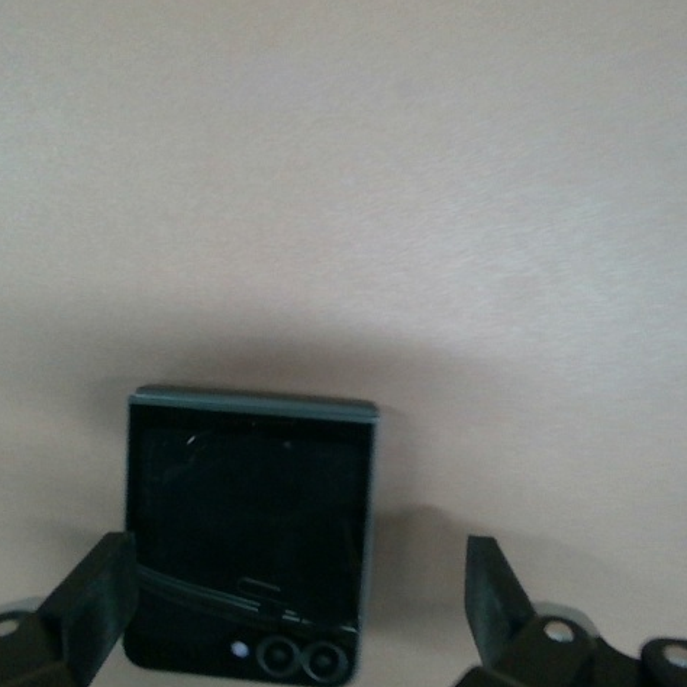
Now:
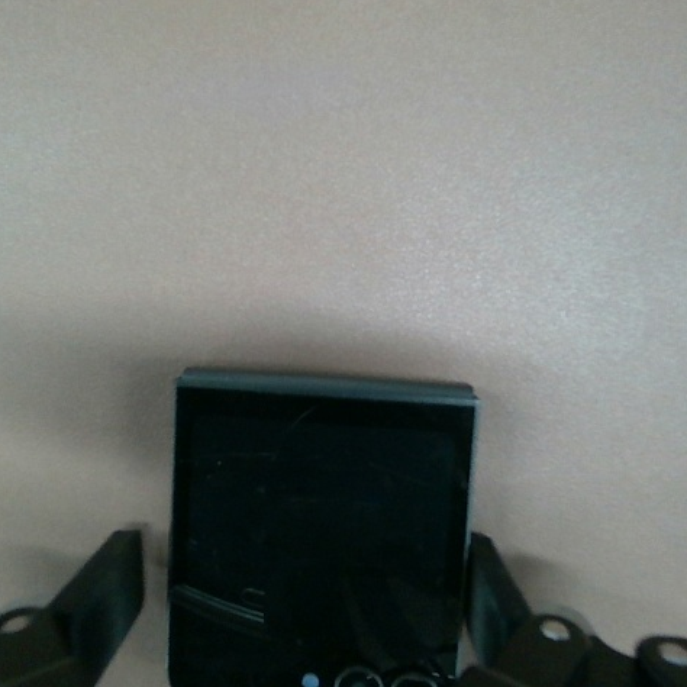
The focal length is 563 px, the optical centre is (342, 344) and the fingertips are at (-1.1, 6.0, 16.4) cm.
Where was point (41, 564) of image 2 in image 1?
[46, 533]
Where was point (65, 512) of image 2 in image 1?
[65, 488]
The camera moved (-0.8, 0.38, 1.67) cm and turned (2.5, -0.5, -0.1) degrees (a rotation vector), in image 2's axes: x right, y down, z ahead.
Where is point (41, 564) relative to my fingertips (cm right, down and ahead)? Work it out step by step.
Same point in image 1: (46, 533)
Lens distortion: small
Corrected for the turn = (46, 533) rotated by (-2.5, 0.5, 0.1) degrees = (47, 559)
Parallax in x = 47 − 41 = 6 px, too small to triangulate
Depth by eye ≈ 15.4 cm
Right of the camera ≈ -8.4 cm
Down from the camera ≈ 6.1 cm
Offset = (right, down, depth) − fingertips = (-8.4, 6.1, 15.4) − (-1.1, 6.0, 16.4) = (-7.3, 0.1, -1.0) cm
Between the fingers? no
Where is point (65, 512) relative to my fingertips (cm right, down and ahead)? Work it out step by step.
Same point in image 1: (65, 488)
Lens distortion: small
Corrected for the turn = (65, 488) rotated by (-2.5, 0.5, 0.1) degrees = (67, 513)
Parallax in x = 67 − 65 = 2 px, too small to triangulate
Depth by eye ≈ 15.3 cm
Right of the camera = (x − centre x) × depth ÷ focal length = (65 − 342) × 15.3 ÷ 563 = -7.5 cm
Down from the camera = (y − centre y) × depth ÷ focal length = (512 − 344) × 15.3 ÷ 563 = 4.6 cm
Offset = (right, down, depth) − fingertips = (-7.5, 4.6, 15.3) − (-1.1, 6.0, 16.4) = (-6.4, -1.4, -1.1) cm
Between the fingers? no
